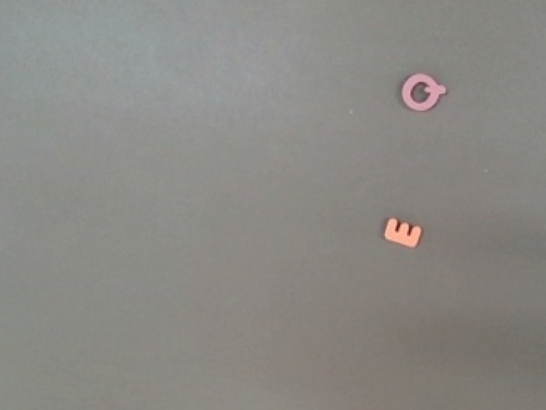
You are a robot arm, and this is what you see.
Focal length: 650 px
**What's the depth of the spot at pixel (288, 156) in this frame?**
Looks like 24.2 in.

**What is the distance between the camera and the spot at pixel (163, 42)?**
Close to 24.4 in.

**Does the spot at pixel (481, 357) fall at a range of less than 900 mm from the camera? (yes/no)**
Yes.

